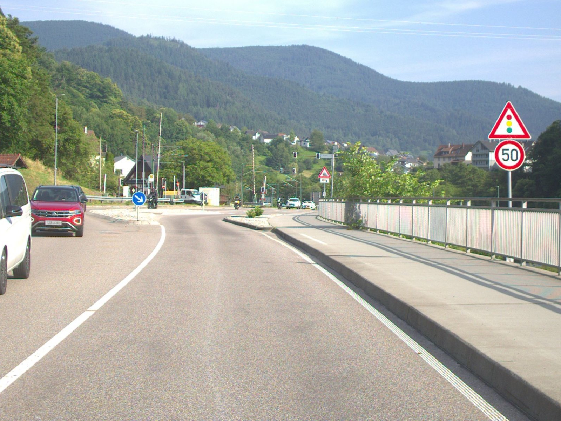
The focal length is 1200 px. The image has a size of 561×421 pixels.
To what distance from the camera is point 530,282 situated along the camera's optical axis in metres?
17.4

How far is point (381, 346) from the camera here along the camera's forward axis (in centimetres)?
1158

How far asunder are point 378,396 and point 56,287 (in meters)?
10.0

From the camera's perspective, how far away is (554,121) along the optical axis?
913 inches

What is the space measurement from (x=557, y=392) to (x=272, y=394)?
2072 mm

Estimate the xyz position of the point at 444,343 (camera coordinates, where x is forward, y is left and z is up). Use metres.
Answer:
(12.07, -1.64, -1.33)

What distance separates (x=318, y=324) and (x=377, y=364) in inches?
123

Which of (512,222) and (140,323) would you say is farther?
(512,222)

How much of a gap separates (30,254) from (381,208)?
2437 cm

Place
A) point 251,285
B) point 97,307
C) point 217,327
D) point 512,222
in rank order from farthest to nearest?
1. point 512,222
2. point 251,285
3. point 97,307
4. point 217,327

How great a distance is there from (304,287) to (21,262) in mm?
4363

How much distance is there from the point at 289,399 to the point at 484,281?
9318 millimetres

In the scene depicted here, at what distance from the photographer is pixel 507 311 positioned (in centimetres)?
1342

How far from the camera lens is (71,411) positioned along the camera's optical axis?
8.24 meters

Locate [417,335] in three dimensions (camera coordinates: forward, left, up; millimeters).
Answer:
(12764, -1451, -1316)

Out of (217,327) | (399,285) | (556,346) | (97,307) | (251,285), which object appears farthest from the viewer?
(251,285)

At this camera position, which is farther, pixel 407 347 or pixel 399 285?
pixel 399 285

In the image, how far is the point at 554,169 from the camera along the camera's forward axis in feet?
75.6

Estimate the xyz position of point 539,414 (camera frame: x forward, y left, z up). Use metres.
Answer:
(8.14, -1.75, -1.37)

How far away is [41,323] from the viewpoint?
43.6 ft

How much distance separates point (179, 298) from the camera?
54.3ft

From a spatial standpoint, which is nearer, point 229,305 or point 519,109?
point 229,305

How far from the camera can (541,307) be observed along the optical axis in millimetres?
13742
